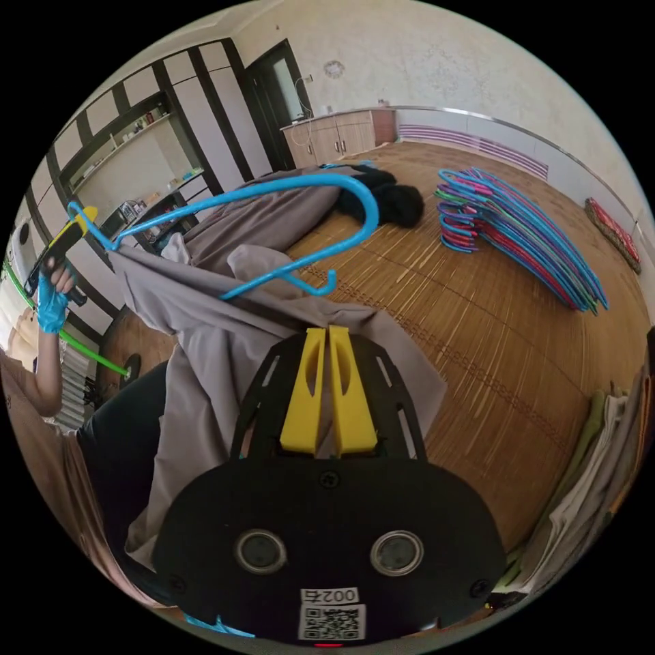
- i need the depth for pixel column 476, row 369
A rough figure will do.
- That's 8 inches.
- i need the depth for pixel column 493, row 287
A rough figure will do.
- That's 10 inches.
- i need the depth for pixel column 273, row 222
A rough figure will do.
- That's 16 inches.
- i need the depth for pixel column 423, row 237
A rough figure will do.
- That's 14 inches.
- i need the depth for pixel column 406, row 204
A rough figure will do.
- That's 13 inches.
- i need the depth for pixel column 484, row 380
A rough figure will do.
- That's 7 inches.
